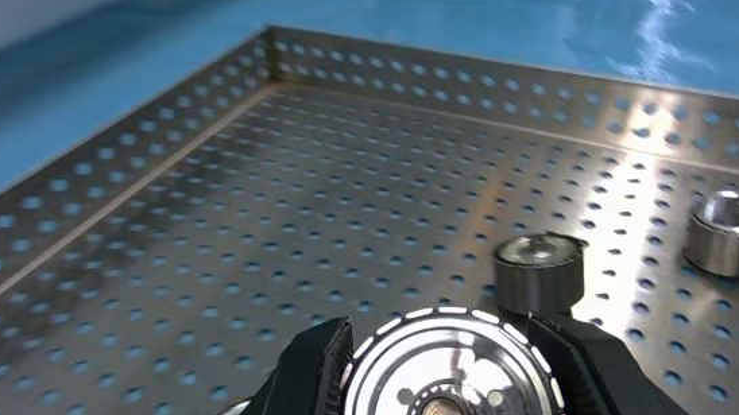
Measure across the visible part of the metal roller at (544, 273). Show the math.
True span: about 3.6 cm
Edge pixels: (495, 275), (583, 272)
Span in the image = sqrt((583 - 495)^2 + (275 - 272)^2) = 88 px
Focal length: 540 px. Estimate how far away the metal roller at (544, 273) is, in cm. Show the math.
Distance = focal length * true span / span in the image = 540 * 3.6 / 88 = 22.1 cm
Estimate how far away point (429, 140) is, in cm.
34.0
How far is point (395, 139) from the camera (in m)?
0.343
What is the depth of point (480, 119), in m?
0.352
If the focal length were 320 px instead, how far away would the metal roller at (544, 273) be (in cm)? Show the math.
Distance = focal length * true span / span in the image = 320 * 3.6 / 88 = 13.1 cm
